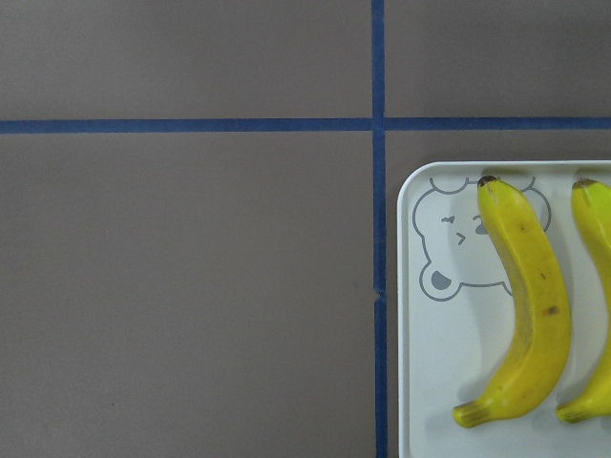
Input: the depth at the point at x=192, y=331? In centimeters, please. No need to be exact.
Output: About 35 cm
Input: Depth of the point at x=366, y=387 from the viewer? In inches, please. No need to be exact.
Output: About 14 in
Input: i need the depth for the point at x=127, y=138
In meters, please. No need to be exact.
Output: About 0.34 m
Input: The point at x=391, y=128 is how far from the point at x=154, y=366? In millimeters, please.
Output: About 267 mm
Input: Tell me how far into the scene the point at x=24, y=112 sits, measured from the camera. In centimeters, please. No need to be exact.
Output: About 34 cm
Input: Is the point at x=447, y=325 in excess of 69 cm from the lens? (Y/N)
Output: N
